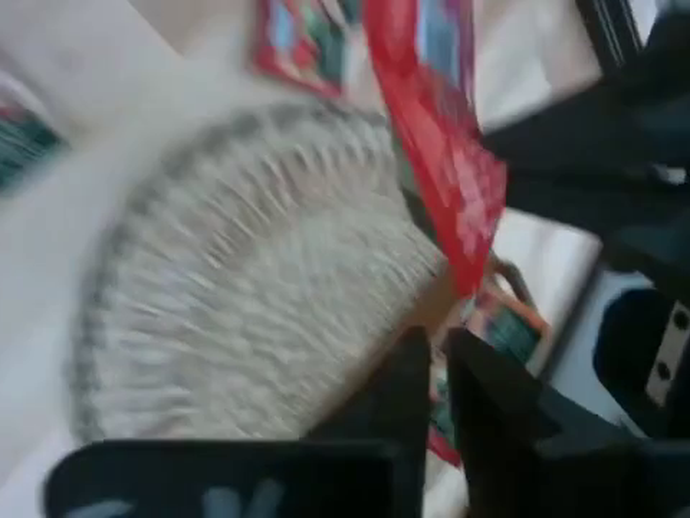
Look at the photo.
camera range to the surface at (x=279, y=384): 34 centimetres
true distance the surface at (x=286, y=56) to the surface at (x=279, y=384): 23 centimetres
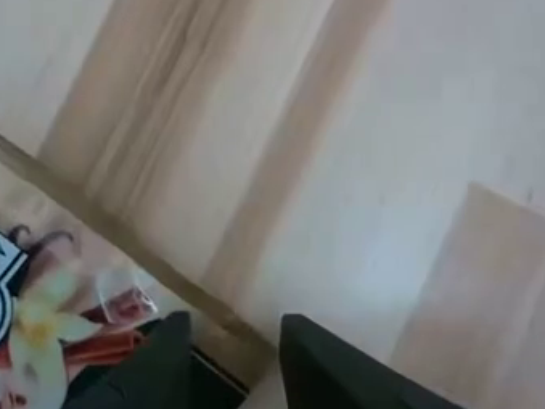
camera range to the surface at (x=280, y=347): 10 centimetres
true distance the surface at (x=110, y=353) to the surface at (x=422, y=150): 7 centimetres
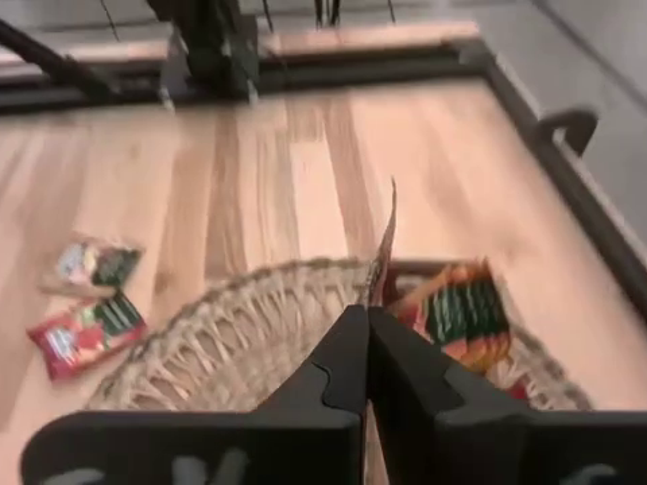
camera range to the surface at (x=96, y=324): 35 centimetres
true distance the surface at (x=212, y=356) to the surface at (x=3, y=407): 15 centimetres
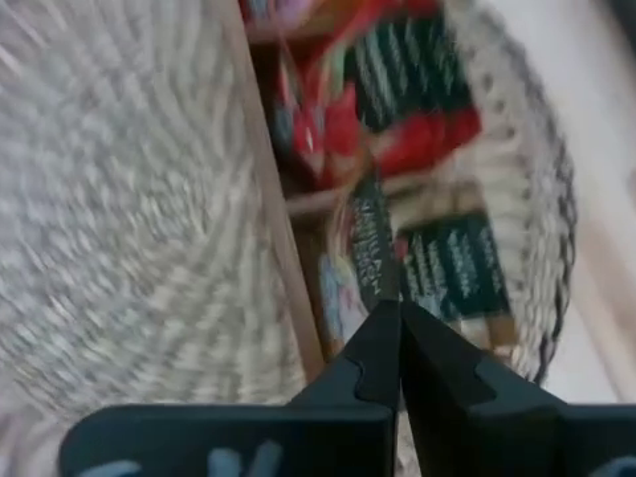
camera range to the surface at (x=337, y=133): 18 centimetres
true distance the surface at (x=337, y=133) to the surface at (x=115, y=228): 12 centimetres
